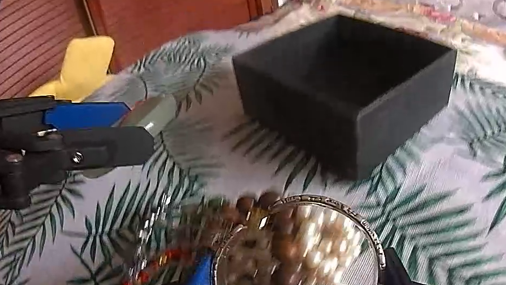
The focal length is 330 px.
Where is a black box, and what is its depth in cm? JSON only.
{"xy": [348, 88], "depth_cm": 29.6}
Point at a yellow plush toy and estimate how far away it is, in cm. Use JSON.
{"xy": [84, 74], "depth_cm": 55.9}
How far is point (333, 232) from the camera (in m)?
0.167
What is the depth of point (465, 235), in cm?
17.7
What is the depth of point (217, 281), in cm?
11.3
